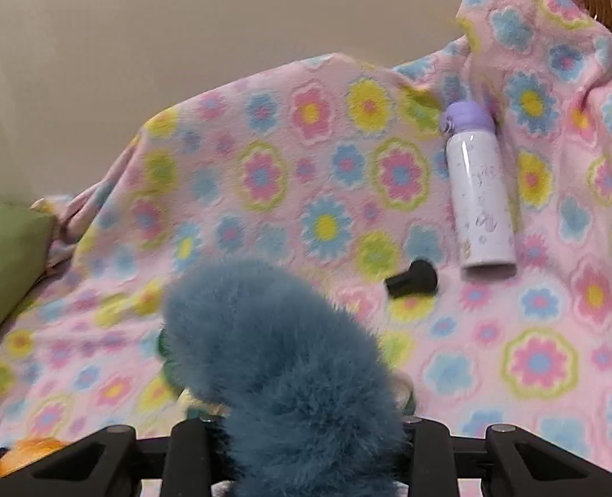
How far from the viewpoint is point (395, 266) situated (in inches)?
19.01

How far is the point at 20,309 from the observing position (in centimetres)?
55.3

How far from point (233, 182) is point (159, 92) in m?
0.185

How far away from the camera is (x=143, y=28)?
20.29 inches

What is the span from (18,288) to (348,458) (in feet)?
2.140

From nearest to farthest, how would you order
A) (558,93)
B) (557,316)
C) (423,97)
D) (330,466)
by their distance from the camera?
(330,466) < (557,316) < (558,93) < (423,97)

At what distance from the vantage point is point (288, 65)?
1.615 feet

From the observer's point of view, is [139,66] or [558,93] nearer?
[558,93]

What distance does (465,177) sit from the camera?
0.429 meters

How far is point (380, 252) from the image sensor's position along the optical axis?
0.487m

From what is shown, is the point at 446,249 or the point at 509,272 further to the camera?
the point at 446,249

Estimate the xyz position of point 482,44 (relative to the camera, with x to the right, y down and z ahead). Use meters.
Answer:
(0.186, -0.225, 0.397)

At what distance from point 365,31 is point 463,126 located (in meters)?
0.173

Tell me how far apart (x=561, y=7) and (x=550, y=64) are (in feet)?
0.226

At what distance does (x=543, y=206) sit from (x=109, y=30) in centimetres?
60.8

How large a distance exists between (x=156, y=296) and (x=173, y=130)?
0.720ft

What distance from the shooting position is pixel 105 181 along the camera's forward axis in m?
0.589

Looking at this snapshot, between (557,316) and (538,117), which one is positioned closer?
(557,316)

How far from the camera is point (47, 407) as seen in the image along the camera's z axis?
435mm

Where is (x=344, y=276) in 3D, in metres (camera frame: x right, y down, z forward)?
(0.045, 0.032, 0.500)

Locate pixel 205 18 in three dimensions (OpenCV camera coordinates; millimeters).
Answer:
(-132, -309, 502)

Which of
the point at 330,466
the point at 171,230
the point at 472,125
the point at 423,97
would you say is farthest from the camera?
the point at 171,230

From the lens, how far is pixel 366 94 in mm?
469
